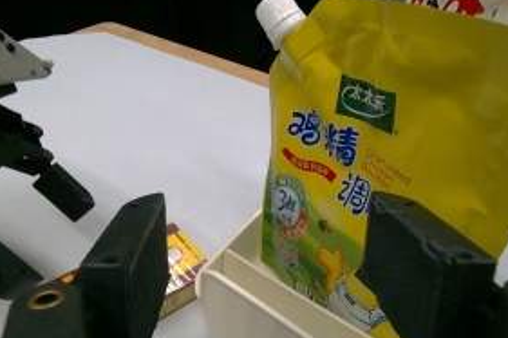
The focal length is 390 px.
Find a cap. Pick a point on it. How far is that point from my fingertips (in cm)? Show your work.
Where the fingertips would meet: at (263, 216), depth ≈ 11.2 cm
Cap: at (279, 15), depth ≈ 19.3 cm
Ahead = object depth - fingertip depth = 19.3 - 11.2 = 8.1 cm
Right of the fingertips ≈ 1.4 cm
Down from the fingertips ≈ -9.4 cm
Total distance = √(ahead² + right² + down²) = √(8.1² + 1.4² + (-9.4)²) = 12.5 cm
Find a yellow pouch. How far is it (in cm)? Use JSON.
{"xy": [409, 84], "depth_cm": 15.5}
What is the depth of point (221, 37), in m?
1.707
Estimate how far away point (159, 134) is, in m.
0.455
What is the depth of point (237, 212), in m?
0.367
